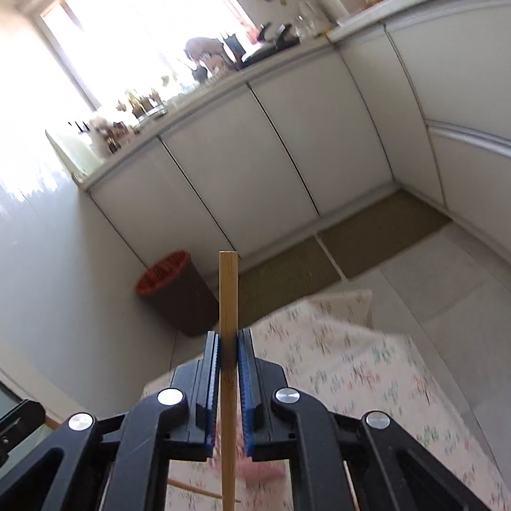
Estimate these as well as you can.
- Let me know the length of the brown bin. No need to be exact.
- 368 millimeters
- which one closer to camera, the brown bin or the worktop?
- The worktop
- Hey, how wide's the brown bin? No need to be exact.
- 240 millimeters
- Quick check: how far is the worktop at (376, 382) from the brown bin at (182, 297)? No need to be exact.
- 823 millimeters
